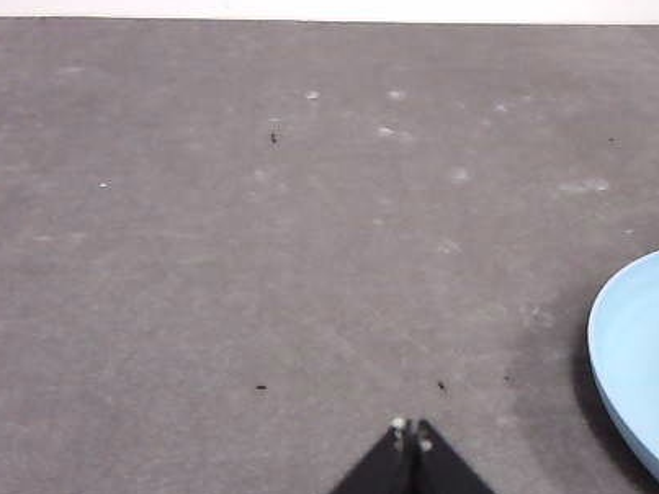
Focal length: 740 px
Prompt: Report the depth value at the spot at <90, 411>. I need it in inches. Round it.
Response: 11 in.

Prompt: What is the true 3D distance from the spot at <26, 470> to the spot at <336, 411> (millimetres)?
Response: They're about 109 mm apart.

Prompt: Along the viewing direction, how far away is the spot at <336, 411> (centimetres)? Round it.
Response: Depth: 29 cm.

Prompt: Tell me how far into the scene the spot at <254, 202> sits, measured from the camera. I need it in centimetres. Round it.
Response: The camera is 43 cm from the spot at <254, 202>.

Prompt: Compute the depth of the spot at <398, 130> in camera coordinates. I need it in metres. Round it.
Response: Approximately 0.52 m.

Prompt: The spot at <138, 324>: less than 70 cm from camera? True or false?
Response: True.

